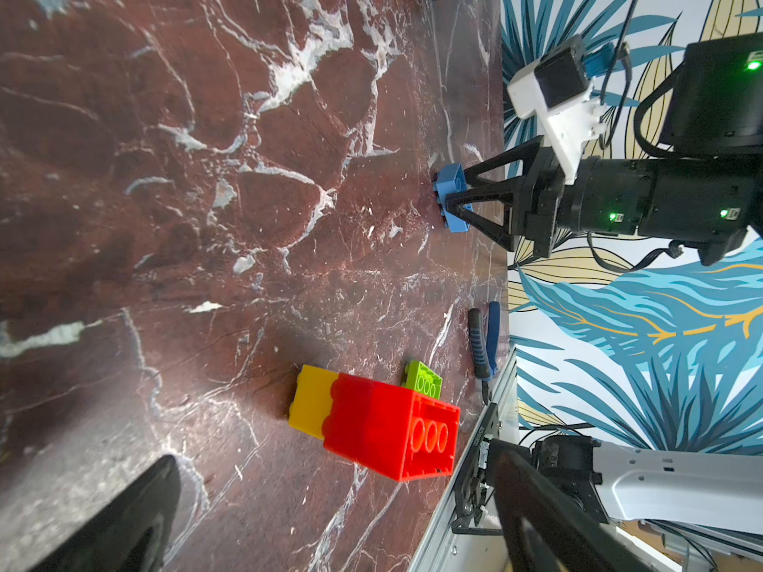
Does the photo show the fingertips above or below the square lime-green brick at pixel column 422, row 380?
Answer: below
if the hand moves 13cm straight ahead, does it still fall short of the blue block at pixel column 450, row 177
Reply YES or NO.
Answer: YES
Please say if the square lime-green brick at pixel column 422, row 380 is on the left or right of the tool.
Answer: right
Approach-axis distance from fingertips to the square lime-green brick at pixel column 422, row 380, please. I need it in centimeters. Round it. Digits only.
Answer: 17
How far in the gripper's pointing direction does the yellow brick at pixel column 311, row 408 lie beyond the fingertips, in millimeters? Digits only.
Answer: 61
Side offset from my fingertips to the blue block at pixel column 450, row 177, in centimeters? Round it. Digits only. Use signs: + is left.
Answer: -12
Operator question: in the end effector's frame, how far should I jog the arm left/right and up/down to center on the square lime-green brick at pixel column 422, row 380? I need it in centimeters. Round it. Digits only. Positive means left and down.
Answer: [-8, 12]
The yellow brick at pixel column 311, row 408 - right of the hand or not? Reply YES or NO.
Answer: NO
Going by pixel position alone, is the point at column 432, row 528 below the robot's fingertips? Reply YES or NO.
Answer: YES
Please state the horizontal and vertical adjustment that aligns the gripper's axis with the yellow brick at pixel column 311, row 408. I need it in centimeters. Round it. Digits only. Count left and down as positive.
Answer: [1, 4]
